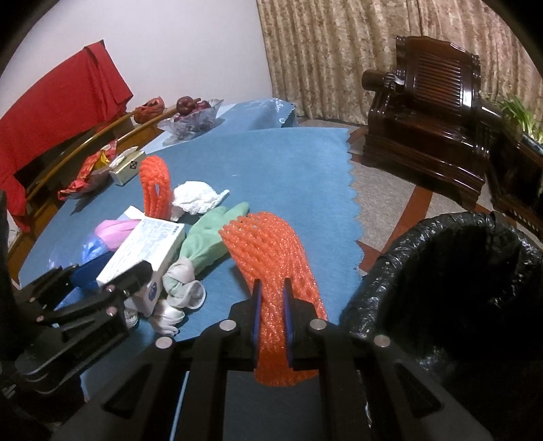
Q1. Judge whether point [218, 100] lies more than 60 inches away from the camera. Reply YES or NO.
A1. NO

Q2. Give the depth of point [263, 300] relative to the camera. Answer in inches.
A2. 4.4 inches

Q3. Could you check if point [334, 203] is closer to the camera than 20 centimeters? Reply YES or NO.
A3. NO

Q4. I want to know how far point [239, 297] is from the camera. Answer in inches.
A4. 7.7 inches

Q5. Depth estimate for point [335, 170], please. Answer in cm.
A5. 32.2 centimeters

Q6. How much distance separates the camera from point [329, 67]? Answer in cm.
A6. 155.1 centimeters

